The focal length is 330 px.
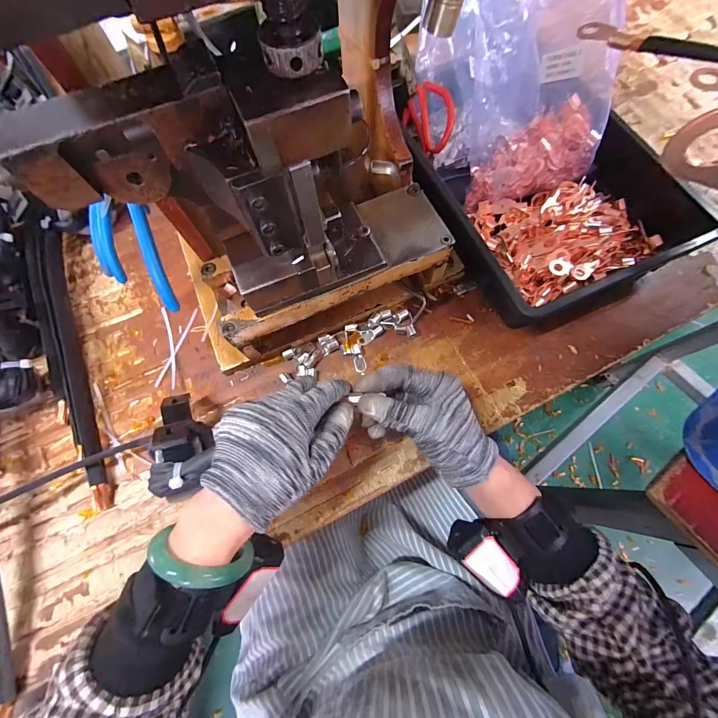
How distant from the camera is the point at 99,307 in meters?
0.404

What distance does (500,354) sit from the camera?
1.205 ft

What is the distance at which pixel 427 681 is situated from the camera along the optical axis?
23.2 centimetres

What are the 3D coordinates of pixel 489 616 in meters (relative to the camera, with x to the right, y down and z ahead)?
(0.144, 0.283, 0.360)

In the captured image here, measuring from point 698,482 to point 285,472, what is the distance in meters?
0.389

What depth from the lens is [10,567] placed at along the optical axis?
311 millimetres

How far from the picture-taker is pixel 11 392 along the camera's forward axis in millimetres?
321

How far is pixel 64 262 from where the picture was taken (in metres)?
0.424

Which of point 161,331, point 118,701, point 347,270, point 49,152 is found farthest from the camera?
point 161,331

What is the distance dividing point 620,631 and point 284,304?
0.358 metres

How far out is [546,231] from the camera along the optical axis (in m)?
0.386

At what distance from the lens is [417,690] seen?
23.2 cm

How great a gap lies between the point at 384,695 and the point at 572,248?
18.16 inches

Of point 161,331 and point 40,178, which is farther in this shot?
point 161,331

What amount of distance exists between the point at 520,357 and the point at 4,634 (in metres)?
0.548

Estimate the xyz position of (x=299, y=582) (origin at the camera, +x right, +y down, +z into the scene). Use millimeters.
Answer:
(-69, 262, 385)

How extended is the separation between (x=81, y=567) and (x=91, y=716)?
172 millimetres

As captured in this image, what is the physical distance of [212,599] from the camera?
216mm

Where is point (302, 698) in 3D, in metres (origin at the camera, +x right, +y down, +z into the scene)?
(-0.058, 0.346, 0.335)

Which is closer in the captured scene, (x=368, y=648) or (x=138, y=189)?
(x=138, y=189)

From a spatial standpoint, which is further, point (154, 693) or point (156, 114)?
point (154, 693)

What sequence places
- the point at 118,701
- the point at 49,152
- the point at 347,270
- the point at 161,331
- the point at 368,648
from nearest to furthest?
the point at 49,152, the point at 118,701, the point at 347,270, the point at 368,648, the point at 161,331

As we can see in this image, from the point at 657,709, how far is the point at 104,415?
528mm
